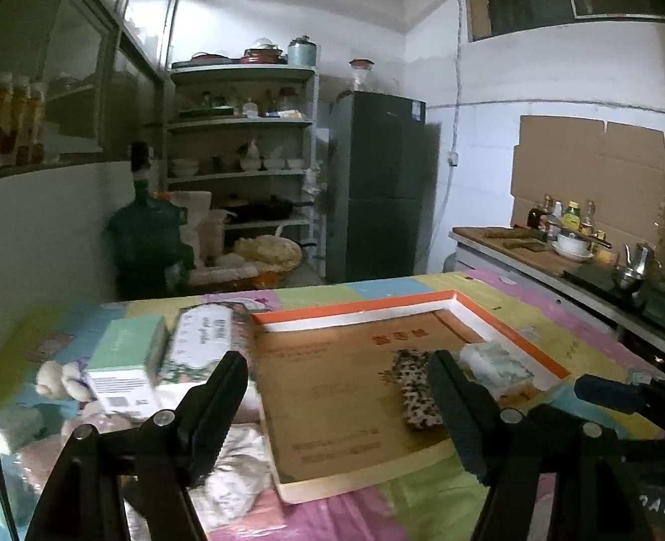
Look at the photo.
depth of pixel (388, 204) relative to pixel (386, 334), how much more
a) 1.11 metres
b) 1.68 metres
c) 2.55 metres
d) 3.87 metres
b
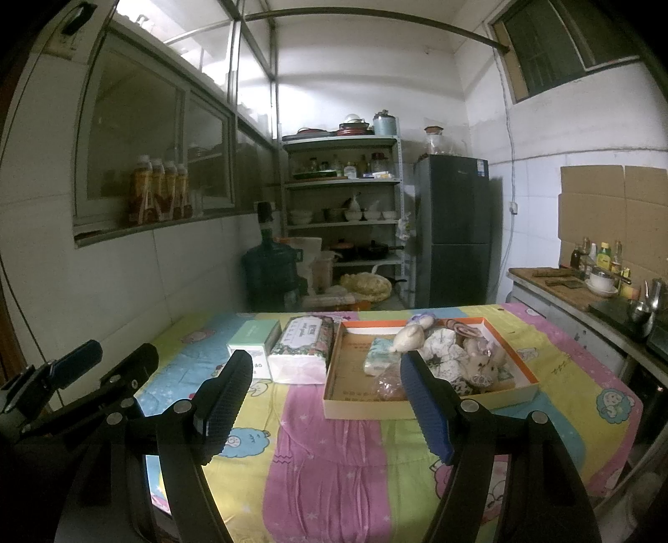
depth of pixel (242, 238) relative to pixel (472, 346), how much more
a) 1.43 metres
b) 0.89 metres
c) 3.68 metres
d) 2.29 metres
b
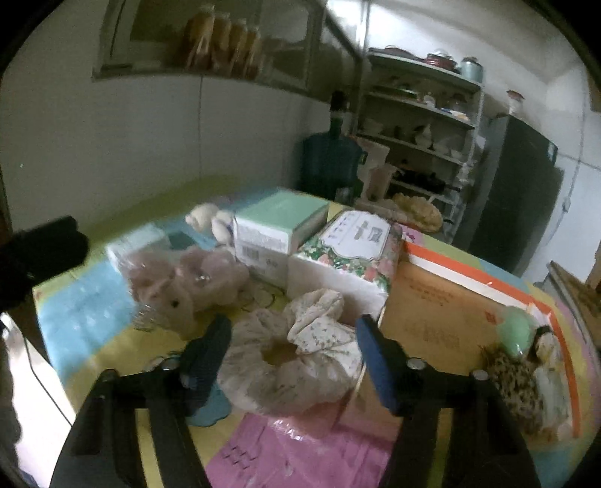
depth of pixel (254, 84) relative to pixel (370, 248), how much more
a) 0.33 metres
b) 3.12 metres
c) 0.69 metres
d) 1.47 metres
a
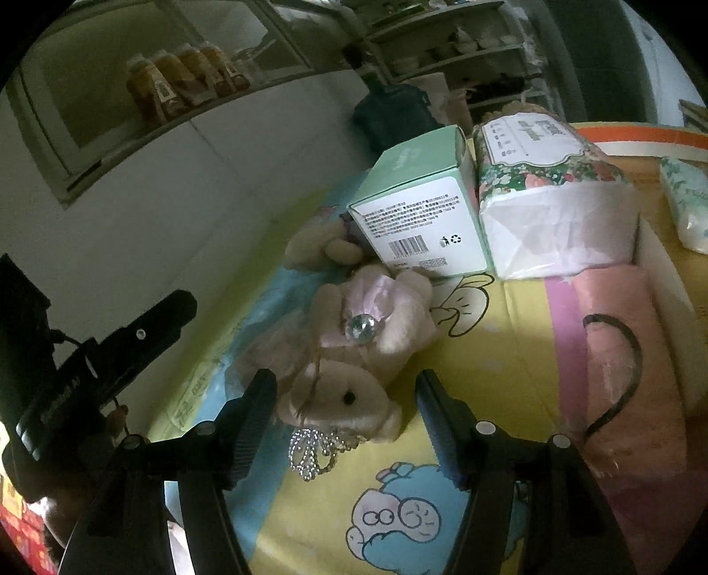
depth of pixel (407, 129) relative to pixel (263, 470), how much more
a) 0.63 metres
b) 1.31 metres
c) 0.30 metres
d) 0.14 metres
a
